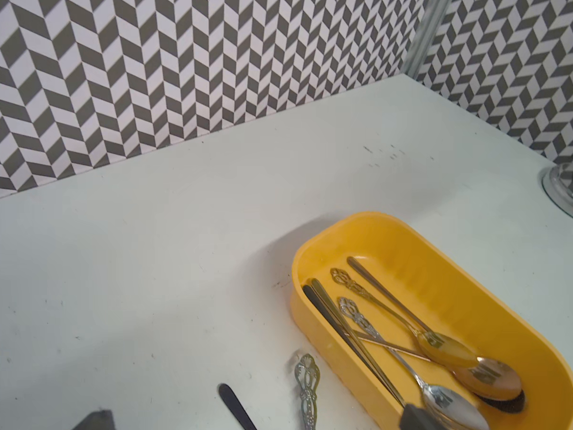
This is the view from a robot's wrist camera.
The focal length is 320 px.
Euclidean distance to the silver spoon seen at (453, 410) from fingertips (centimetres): 28.8
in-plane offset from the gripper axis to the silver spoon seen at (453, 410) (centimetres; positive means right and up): [19.0, -17.3]
